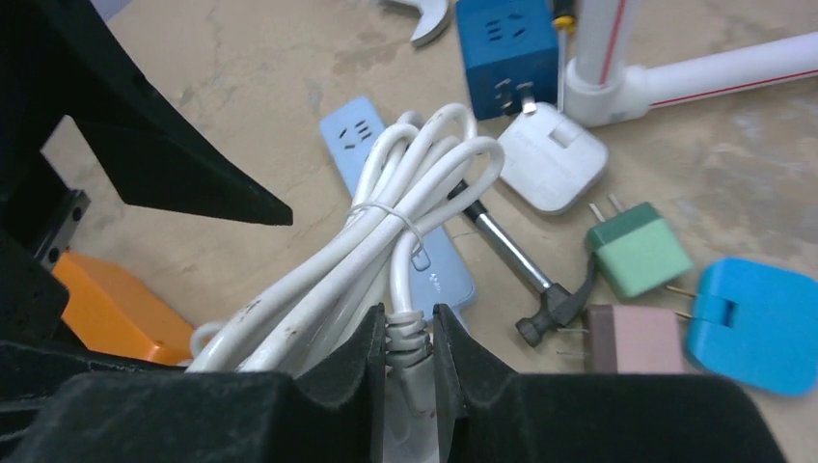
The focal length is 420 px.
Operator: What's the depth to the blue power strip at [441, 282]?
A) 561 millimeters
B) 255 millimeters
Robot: B
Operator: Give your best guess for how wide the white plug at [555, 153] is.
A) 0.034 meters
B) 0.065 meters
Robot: B
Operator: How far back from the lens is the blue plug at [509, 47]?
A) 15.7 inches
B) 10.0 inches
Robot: B
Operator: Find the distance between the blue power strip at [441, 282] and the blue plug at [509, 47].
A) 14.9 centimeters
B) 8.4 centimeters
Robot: A
